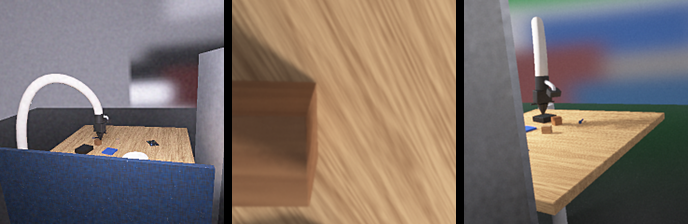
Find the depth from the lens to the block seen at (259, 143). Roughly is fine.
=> It's about 118 millimetres away.
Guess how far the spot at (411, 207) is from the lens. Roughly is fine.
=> I'd estimate 169 millimetres.
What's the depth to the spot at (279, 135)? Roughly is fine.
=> It's about 116 millimetres away.
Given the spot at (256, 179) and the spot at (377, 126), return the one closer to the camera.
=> It's the spot at (256, 179).
